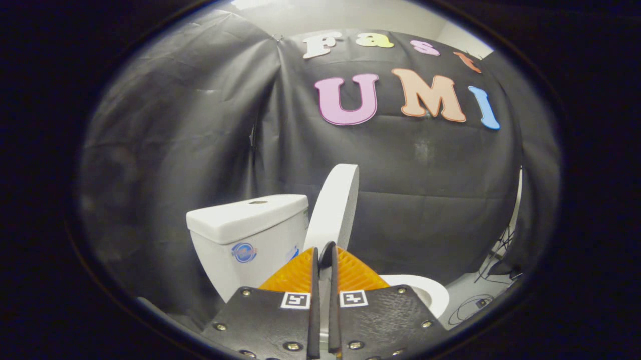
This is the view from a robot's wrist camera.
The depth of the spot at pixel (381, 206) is 67.5 cm.
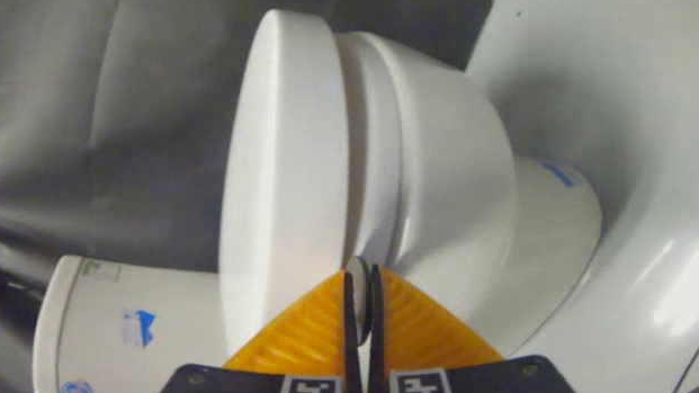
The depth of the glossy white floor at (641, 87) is 35.2 cm.
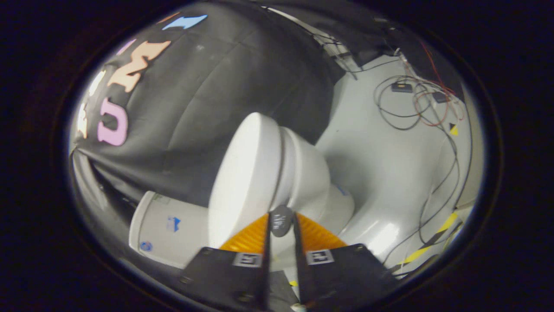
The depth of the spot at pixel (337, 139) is 67.6 cm.
